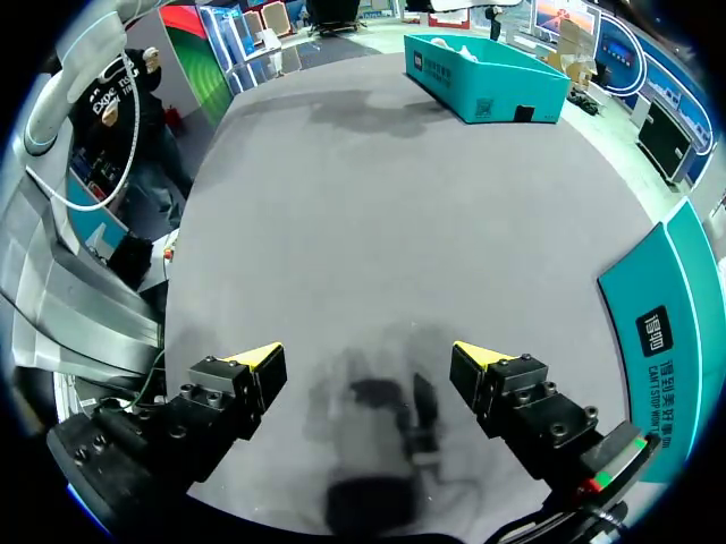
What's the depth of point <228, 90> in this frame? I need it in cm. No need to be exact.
323 cm.
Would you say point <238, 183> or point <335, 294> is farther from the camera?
Point <238, 183>.
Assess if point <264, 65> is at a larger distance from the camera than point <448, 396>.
Yes.
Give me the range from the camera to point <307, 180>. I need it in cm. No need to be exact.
36 cm.
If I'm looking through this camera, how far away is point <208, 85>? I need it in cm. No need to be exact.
267 cm.
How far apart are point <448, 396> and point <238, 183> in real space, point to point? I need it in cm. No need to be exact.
47 cm.
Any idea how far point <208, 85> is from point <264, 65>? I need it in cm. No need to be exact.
125 cm.
